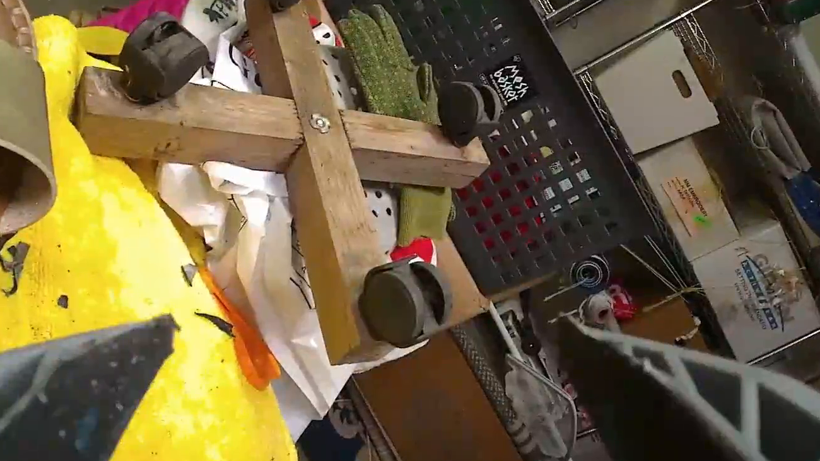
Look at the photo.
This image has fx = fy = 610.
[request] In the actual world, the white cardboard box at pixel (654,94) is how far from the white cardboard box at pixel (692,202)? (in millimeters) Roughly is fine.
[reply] around 389 mm
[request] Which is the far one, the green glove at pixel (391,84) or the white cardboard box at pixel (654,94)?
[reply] the white cardboard box
